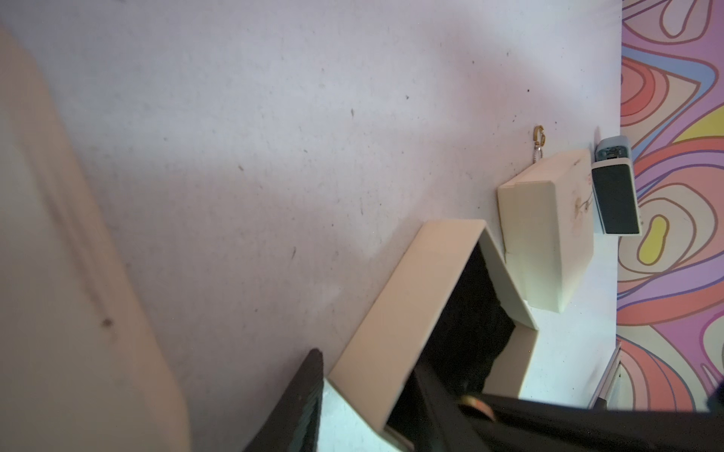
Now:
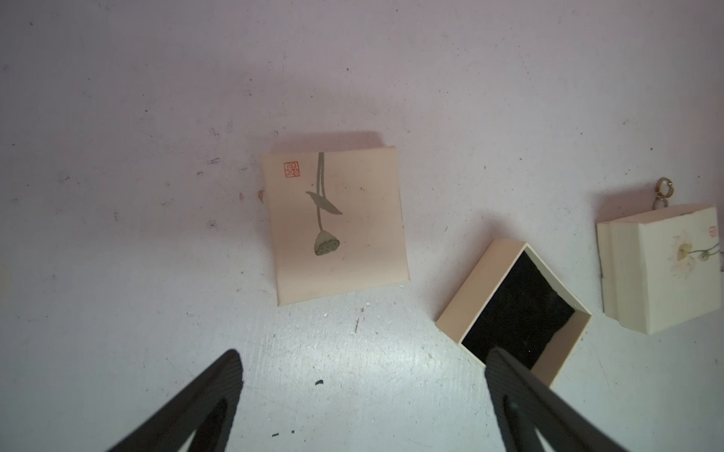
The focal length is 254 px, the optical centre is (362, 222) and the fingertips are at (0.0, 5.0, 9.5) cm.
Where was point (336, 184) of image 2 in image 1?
out of view
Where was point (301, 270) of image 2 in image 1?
out of view
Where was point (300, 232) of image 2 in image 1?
out of view
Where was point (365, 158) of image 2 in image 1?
out of view
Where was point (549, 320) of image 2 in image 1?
[491, 345]
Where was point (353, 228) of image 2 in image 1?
out of view
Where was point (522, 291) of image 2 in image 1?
[463, 305]
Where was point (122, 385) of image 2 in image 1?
out of view
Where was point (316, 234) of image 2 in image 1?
out of view
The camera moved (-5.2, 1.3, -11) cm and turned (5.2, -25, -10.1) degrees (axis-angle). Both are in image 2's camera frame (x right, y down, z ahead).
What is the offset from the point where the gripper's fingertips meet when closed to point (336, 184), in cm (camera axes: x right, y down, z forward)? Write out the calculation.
Match in image 1: out of view, so can't triangulate
Estimated depth: about 16.1 cm
Right of the camera = (x - centre x) * depth / focal length = (336 - 362) * 16.1 / 254 = -1.6 cm
Down from the camera = (y - centre y) * depth / focal length = (184 - 222) * 16.1 / 254 = -2.4 cm
From the fingertips = (right, down, depth) - fingertips = (-1.6, -2.4, 16.1) - (0.0, 5.0, 9.5) = (-1.6, -7.4, 6.6) cm
Between the fingers? no
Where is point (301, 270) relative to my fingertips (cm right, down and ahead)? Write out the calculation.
Match in image 1: out of view, so can't triangulate
Estimated depth: about 15.7 cm
Right of the camera: about -3.8 cm
Down from the camera: about 2.8 cm
From the fingertips = (right, down, depth) - fingertips = (-3.8, 2.8, 15.7) - (0.0, 5.0, 9.5) = (-3.8, -2.2, 6.2) cm
Between the fingers? no
